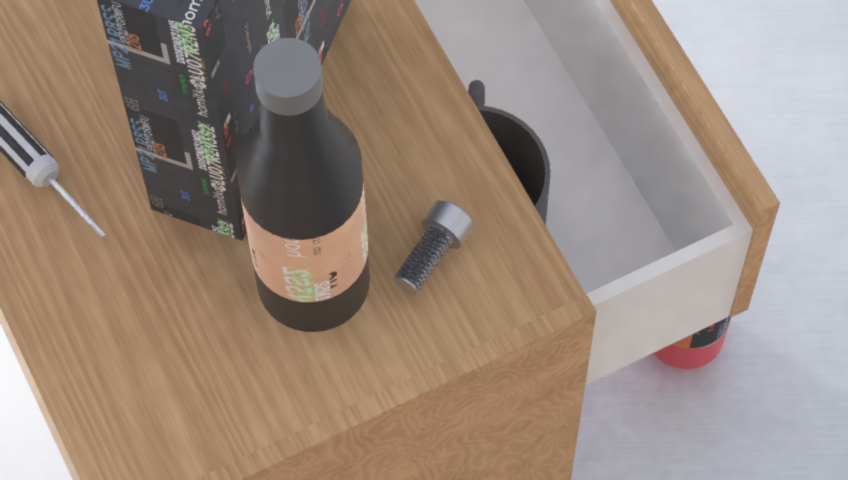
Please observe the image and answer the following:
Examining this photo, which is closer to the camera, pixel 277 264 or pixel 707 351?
pixel 277 264

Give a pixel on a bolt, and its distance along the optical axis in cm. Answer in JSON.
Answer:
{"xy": [433, 244], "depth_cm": 122.5}

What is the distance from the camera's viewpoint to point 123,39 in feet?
3.550

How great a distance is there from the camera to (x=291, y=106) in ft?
3.379

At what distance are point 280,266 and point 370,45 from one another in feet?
0.629

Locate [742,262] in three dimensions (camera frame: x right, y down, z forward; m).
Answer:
(0.182, 0.013, 1.332)

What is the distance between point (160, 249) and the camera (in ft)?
4.088

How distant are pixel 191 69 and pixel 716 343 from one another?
73.4 cm

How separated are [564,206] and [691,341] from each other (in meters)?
0.306

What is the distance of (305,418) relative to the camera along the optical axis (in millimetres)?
1205

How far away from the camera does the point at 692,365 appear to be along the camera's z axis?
174.6cm

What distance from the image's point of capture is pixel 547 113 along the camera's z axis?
146.0cm

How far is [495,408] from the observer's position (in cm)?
128.6

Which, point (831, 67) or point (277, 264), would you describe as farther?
point (831, 67)

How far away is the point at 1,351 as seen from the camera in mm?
1763

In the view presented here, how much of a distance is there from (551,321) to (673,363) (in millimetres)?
537

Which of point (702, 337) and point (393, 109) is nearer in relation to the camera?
point (393, 109)

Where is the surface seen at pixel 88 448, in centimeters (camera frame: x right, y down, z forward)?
(-17.2, 10.7, 119.9)
